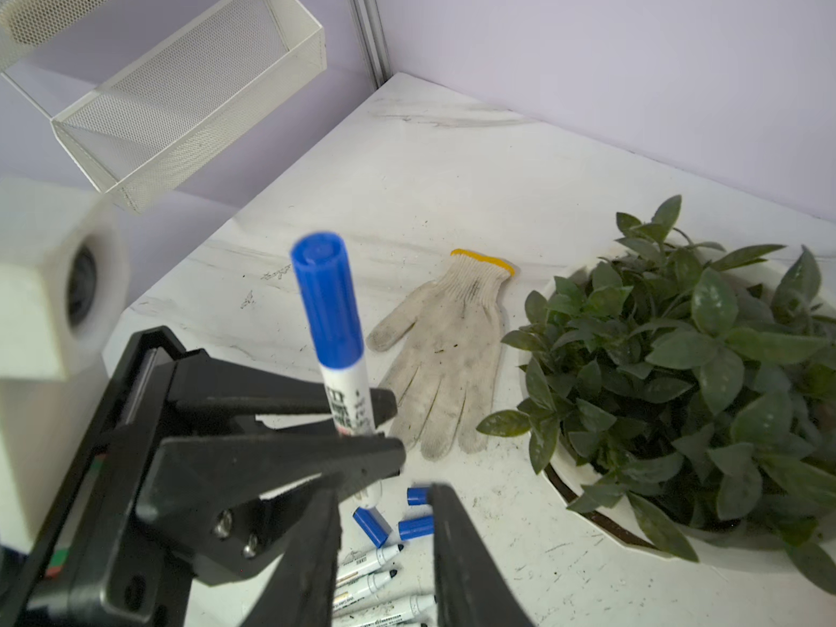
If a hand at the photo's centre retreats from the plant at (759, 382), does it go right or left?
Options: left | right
left

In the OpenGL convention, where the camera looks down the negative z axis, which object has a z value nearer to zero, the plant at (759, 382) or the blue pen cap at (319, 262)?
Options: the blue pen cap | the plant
the blue pen cap

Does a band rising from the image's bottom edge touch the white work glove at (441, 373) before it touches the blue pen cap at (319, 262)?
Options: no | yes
yes

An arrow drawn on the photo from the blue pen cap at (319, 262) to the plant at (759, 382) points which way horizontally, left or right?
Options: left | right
right

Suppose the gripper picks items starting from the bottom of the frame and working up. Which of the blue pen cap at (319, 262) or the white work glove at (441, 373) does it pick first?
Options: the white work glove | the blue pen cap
the white work glove

